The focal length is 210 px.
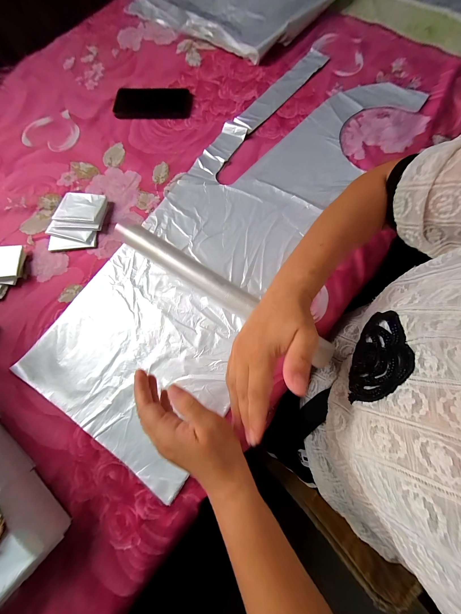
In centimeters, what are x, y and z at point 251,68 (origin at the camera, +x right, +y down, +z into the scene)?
(4.6, -53.8, 48.3)

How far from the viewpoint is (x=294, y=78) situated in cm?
46.4

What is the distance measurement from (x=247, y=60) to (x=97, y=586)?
942 mm

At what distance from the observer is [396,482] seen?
0.152 metres

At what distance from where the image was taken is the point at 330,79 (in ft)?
1.512

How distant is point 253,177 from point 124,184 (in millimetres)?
250

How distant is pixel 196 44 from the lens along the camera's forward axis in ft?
1.665

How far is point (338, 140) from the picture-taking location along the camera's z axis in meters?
0.415

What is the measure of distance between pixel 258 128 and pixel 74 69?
0.468m

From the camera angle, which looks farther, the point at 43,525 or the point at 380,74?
the point at 380,74

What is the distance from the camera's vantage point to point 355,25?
0.485 metres

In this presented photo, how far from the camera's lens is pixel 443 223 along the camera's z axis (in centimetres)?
21.2

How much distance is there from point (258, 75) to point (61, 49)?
48.8 cm

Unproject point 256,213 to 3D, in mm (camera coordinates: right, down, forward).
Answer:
(48, -168, 386)

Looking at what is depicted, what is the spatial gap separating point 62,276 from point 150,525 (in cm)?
39.3

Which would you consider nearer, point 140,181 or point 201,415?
point 201,415

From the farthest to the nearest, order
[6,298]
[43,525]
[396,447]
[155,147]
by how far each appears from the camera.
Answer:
[155,147], [6,298], [43,525], [396,447]

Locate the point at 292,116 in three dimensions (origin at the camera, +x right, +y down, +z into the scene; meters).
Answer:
(0.127, -0.394, 0.443)

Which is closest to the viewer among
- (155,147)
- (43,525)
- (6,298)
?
(43,525)

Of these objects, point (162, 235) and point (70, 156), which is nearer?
point (162, 235)

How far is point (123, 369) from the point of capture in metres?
0.320

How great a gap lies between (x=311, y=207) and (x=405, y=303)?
0.778 feet

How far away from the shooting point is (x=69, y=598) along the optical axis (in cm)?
25.1
